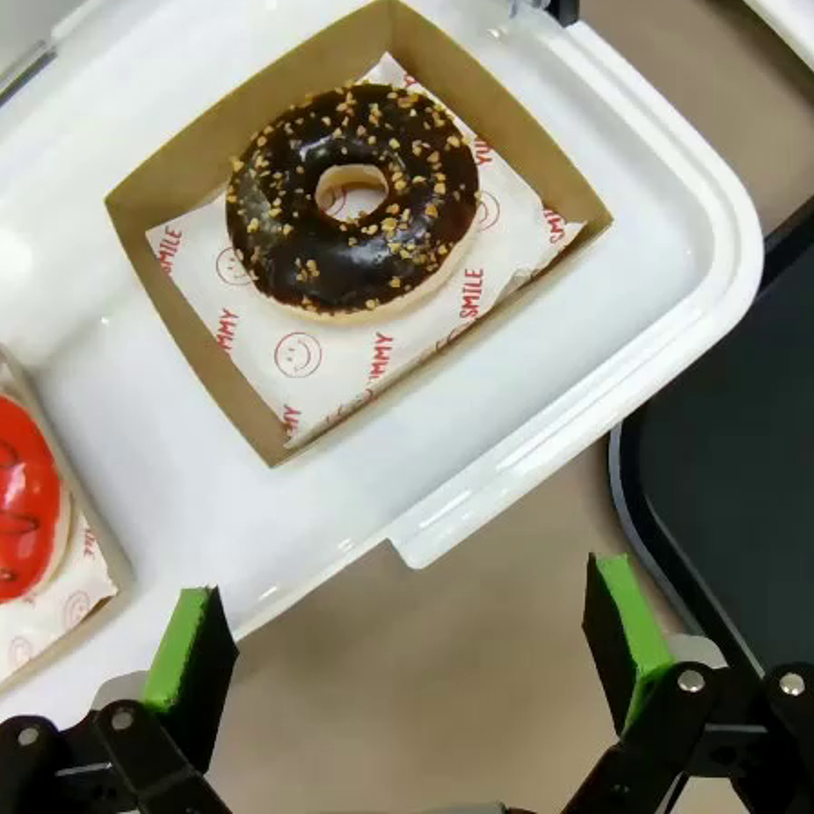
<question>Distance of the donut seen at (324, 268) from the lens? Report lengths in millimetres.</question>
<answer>approx. 213 millimetres</answer>
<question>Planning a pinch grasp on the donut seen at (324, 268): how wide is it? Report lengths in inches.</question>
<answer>approx. 3.5 inches</answer>
